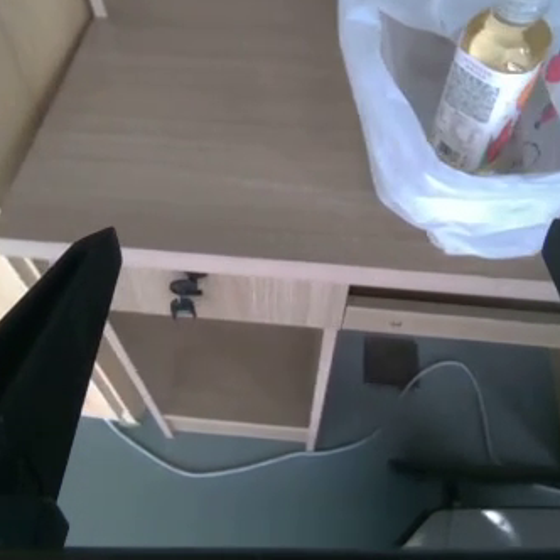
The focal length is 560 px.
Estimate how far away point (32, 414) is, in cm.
8.9
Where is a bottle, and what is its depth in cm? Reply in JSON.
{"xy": [505, 43], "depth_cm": 40.1}
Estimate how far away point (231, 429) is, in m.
0.998
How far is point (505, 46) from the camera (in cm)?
40.1
